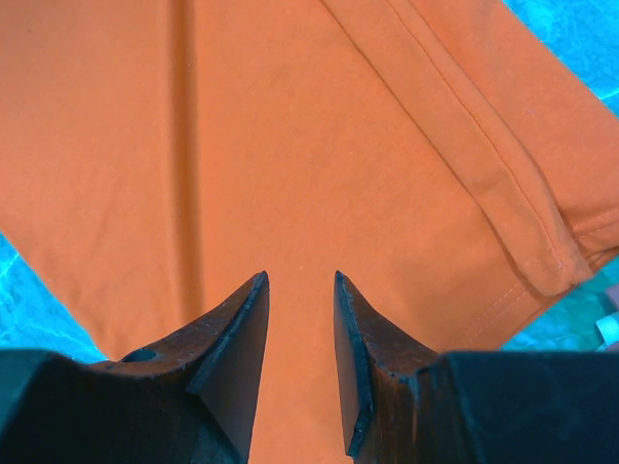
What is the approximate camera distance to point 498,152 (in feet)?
0.692

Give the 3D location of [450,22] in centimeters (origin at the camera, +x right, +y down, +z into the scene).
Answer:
(7.7, -11.5, 21.9)

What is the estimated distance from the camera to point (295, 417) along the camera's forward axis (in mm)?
258

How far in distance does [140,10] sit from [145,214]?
0.133 metres

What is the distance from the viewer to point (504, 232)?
0.208 m

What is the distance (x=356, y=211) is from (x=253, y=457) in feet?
0.581

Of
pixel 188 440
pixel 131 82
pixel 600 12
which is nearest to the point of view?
pixel 188 440

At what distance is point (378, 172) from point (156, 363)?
18.6 centimetres

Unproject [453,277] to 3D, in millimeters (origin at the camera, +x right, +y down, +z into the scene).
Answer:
(81, 26, 227)

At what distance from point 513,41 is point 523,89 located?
0.026 meters

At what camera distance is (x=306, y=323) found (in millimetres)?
251

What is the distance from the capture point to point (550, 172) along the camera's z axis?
20.9cm

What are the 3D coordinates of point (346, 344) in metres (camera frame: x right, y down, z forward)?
(0.009, 0.028, 0.102)

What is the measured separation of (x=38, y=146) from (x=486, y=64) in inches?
11.96

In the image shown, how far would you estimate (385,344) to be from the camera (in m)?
0.084

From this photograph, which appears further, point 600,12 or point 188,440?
point 600,12

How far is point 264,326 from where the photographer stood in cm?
14.6

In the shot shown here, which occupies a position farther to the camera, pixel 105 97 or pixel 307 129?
pixel 105 97

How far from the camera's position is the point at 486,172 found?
0.215 m

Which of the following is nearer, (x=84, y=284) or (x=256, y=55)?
(x=256, y=55)

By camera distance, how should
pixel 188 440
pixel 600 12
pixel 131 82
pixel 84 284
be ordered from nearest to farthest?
pixel 188 440 → pixel 600 12 → pixel 131 82 → pixel 84 284

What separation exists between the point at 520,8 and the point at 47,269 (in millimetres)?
351

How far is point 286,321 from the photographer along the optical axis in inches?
10.01
